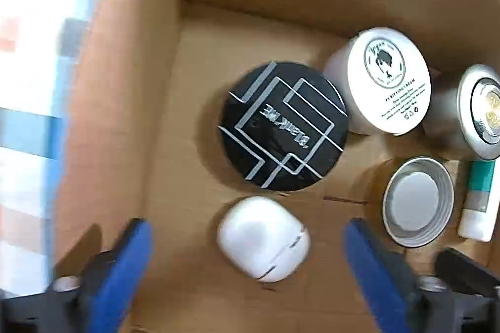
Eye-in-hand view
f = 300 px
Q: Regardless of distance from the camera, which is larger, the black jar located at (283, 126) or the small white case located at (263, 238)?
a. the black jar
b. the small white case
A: a
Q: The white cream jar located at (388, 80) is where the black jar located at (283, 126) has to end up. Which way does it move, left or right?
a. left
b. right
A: b
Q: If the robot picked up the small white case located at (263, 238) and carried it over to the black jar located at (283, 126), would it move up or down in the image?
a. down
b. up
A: b
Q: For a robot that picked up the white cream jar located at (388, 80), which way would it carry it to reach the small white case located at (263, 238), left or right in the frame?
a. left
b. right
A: a
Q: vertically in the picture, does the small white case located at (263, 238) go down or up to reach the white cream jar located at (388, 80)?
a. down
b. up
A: b
